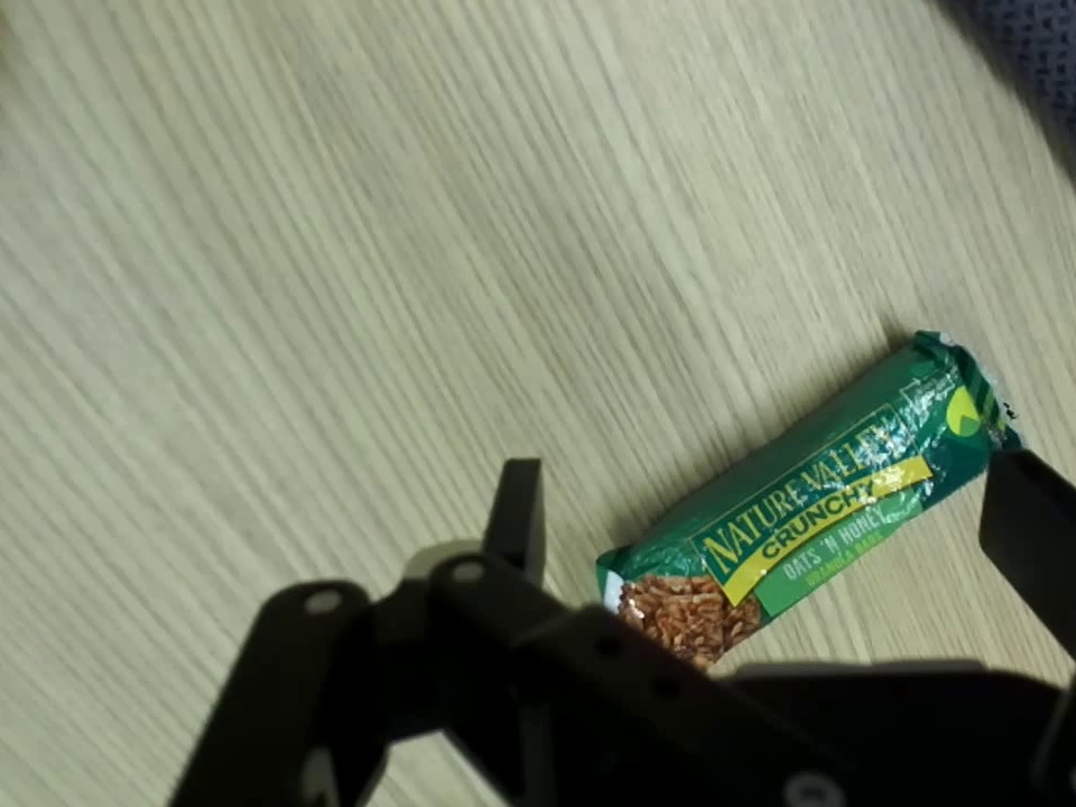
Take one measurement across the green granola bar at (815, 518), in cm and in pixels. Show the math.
Physical size ~ 4.0 cm
Edges: (765, 446), (848, 564)
Apparent size = sqrt((848 - 765)**2 + (564 - 446)**2) = 144 px
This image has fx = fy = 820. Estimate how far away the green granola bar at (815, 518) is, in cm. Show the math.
Distance = focal length * physical size / apparent size = 820 * 4.0 / 144 = 22.8 cm
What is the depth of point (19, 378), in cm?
19.9
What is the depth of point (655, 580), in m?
0.224
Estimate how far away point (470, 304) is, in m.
0.214
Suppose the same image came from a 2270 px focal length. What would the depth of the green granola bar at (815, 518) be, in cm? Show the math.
Distance = focal length * physical size / apparent size = 2270 * 4.0 / 144 = 63.1 cm
